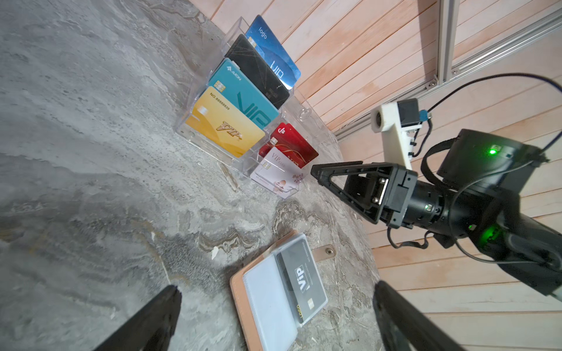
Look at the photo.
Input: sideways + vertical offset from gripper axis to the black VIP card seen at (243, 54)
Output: left: 3.0cm; up: 10.6cm
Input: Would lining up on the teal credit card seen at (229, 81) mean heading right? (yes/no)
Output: no
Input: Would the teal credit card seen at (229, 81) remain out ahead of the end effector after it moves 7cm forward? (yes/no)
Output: yes
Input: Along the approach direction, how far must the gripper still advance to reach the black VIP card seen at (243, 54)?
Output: approximately 17.6cm
